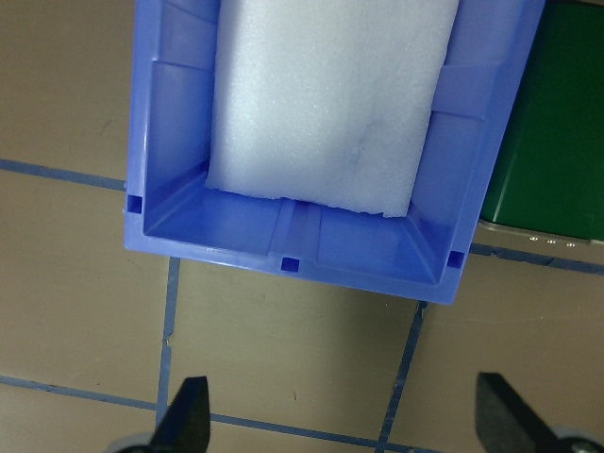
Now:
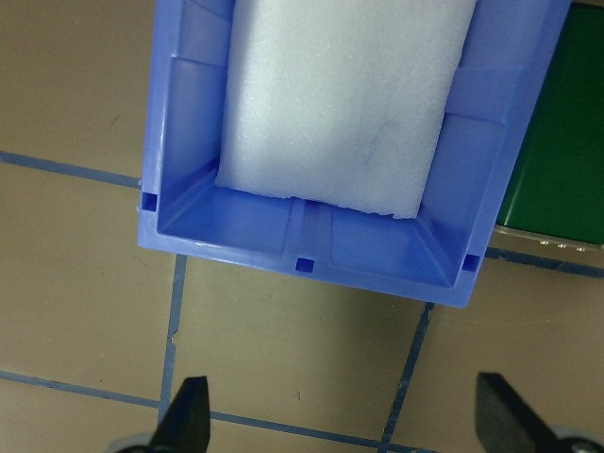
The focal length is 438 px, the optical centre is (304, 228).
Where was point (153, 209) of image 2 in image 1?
[138, 211]
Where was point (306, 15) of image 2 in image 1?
[290, 17]
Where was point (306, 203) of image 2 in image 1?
[296, 203]
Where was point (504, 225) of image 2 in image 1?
[492, 221]
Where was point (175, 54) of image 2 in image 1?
[155, 57]
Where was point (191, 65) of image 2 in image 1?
[174, 68]
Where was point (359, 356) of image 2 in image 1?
[354, 355]
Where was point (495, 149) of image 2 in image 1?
[477, 145]
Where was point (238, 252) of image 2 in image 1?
[224, 252]
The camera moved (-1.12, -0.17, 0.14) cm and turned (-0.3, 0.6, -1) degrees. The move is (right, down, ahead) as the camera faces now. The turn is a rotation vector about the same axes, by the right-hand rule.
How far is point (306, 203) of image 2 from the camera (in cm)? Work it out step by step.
In image 1: (296, 203)
Lens distortion: small
With the camera's turn undone = (296, 203) rotated by (0.3, -0.6, 1) degrees = (292, 201)
Disparity in x = 292 − 306 = -14 px
Pixels from centre = 292 − 304 = -12 px
Depth = (focal length × move right − pixels from centre × move ahead) / disparity = (438 × (-1.12) − (-12) × 0.14) / (-14) = (-490.56 − (-1.68)) / (-14) = -488.88 / (-14) = 34.9 cm
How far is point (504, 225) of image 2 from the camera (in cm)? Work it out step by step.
In image 1: (492, 221)
Lens distortion: small
With the camera's turn undone = (492, 221) rotated by (0.3, -0.6, 1) degrees = (487, 222)
Disparity in x = 487 − 504 = -17 px
Pixels from centre = 487 − 304 = 183 px
Depth = (focal length × move right − pixels from centre × move ahead) / disparity = (438 × (-1.12) − 183 × 0.14) / (-17) = (-490.56 − 25.62) / (-17) = -516.18 / (-17) = 30.4 cm
